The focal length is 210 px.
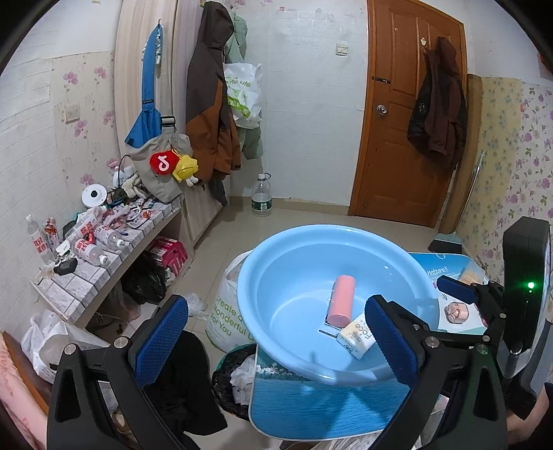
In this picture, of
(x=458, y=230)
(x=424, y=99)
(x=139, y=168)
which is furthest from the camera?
(x=458, y=230)

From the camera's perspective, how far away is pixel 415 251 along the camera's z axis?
4.490 feet

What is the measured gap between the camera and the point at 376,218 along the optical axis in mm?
1719

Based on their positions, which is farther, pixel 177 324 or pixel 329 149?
pixel 329 149

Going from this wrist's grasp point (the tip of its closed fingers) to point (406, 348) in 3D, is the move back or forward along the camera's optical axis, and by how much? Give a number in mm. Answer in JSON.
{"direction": "back", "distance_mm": 69}

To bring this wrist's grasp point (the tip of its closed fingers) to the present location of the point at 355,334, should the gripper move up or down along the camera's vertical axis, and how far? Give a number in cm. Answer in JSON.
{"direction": "down", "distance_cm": 10.2}

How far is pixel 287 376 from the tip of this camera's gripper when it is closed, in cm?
17.8

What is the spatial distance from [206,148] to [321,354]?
971 millimetres

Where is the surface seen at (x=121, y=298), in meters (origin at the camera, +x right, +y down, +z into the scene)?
(-0.680, 0.281, 0.720)

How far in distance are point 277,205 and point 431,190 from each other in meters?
1.394

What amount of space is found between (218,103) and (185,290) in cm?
93.8

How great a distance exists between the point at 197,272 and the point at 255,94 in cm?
103.8

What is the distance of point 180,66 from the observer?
0.672 meters

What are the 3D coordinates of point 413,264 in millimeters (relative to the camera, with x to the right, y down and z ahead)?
(207, 46, 270)

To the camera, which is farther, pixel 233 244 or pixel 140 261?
pixel 233 244

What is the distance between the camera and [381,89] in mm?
1126

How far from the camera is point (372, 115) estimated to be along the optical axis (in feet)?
4.123

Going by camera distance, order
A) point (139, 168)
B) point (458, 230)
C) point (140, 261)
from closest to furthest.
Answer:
point (139, 168), point (140, 261), point (458, 230)

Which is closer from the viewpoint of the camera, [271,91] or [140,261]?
[140,261]

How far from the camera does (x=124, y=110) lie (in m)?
0.766

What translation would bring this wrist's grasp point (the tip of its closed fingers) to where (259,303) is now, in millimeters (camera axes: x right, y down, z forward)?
(-21, 51, 125)

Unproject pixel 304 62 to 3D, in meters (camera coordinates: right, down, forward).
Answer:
(0.199, -1.204, 1.121)

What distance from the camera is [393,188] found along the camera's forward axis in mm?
1537

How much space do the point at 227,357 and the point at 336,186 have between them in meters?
1.474

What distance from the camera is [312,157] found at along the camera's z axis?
1.534m

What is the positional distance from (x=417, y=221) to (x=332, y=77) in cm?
142.6

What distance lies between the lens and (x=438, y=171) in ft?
4.451
